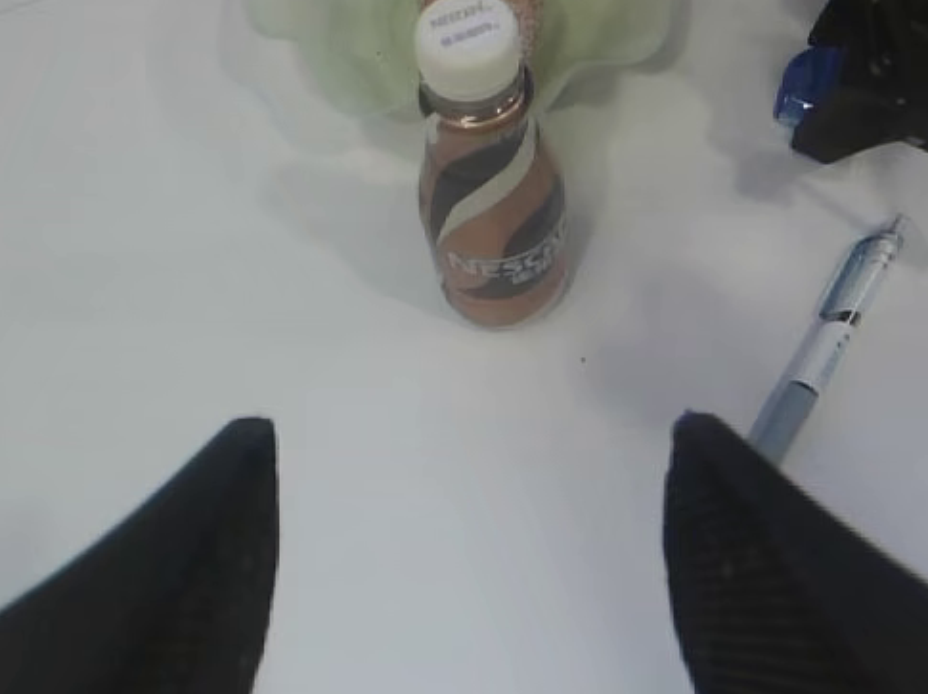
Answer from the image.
gripper tip distance to the bottle near (492, 199): 0.209 m
gripper tip distance to the blue pen near (858, 283): 0.315 m
